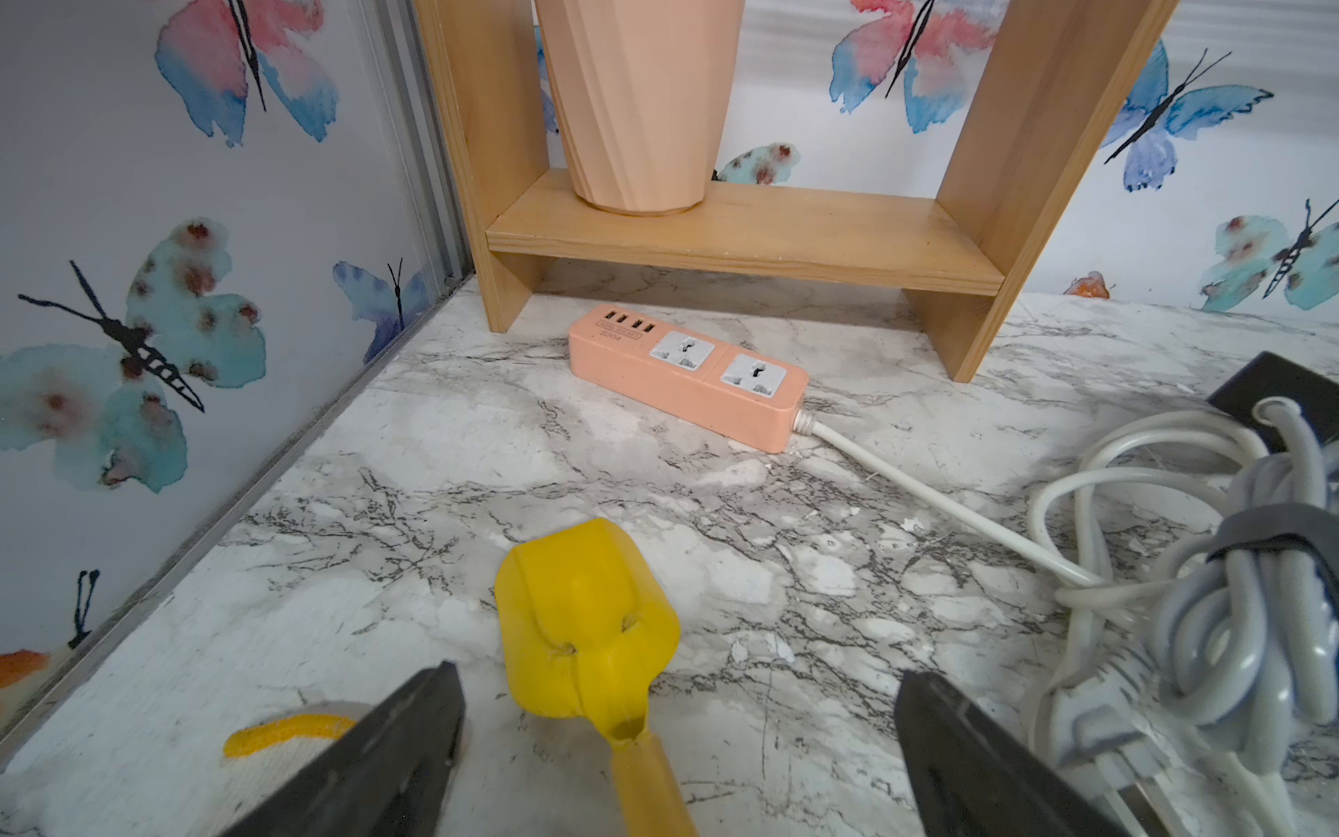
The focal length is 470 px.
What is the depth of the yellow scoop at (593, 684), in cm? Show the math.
Real size ≈ 5.0 cm
Edge pixels: (514, 697), (656, 675)
Apparent size = sqrt((656 - 514)^2 + (697 - 675)^2) = 144 px
Depth = focal length * real size / apparent size = 470 * 5.0 / 144 = 16.3 cm
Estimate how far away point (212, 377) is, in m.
0.28
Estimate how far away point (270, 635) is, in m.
0.19
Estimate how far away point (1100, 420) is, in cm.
33.0
